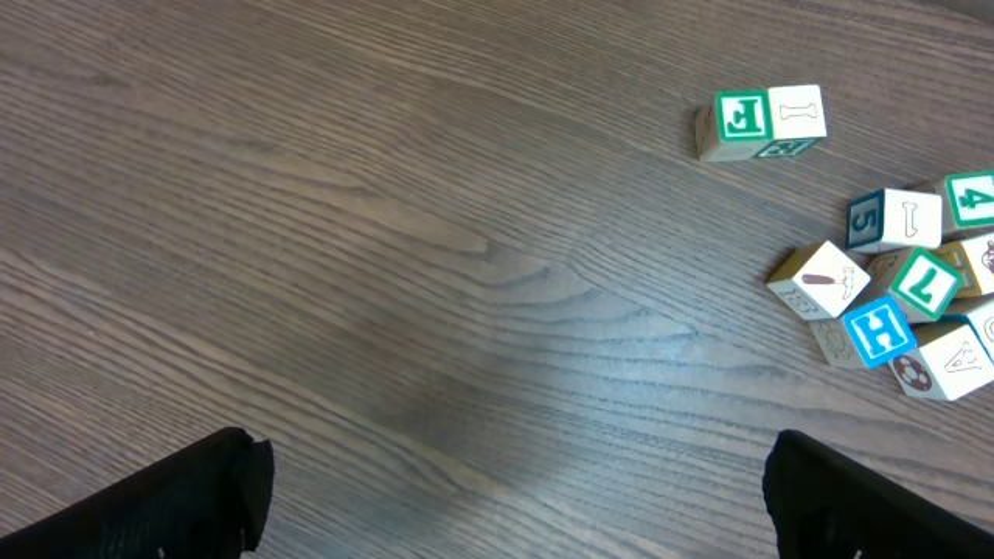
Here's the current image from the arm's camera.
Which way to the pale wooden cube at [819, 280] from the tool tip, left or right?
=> right
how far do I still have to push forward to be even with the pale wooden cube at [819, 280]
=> 0.168 m
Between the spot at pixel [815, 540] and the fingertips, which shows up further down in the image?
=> the spot at pixel [815, 540]
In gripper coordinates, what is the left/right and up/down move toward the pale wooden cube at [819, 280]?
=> right 0.170 m; down 0.044 m
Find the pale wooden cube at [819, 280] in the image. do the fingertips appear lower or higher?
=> lower
